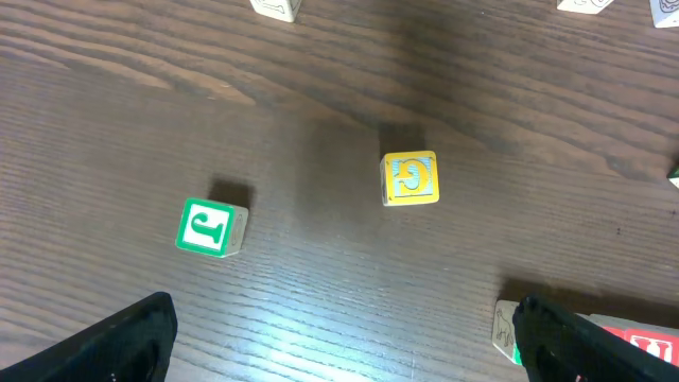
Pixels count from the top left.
Going sideways from the right border of the picture to the green-faced block near (213, 221), would the path cross the yellow-faced cube near (408, 173)'s horizontal position?
A) yes
B) no
A)
Which word wrongly describes where the yellow-faced cube near (408, 173) is relative to the green-faced block near (213, 221), right or left?
A) left
B) right
A)
